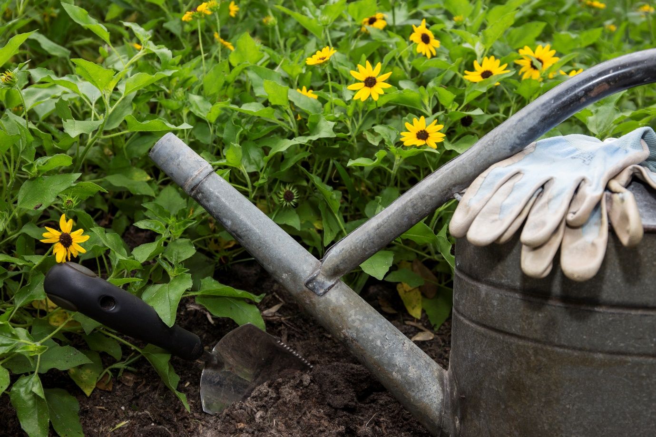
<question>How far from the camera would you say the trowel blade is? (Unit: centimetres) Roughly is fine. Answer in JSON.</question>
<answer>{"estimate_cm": 85}</answer>
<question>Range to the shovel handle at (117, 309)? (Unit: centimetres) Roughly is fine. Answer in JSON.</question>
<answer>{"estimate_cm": 75}</answer>
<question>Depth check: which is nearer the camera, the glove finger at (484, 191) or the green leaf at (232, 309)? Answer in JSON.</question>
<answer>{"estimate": "glove finger"}</answer>
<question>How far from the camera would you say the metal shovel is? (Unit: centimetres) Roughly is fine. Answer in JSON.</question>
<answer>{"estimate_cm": 77}</answer>
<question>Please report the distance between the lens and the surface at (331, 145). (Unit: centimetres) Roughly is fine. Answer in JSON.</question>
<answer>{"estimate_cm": 91}</answer>
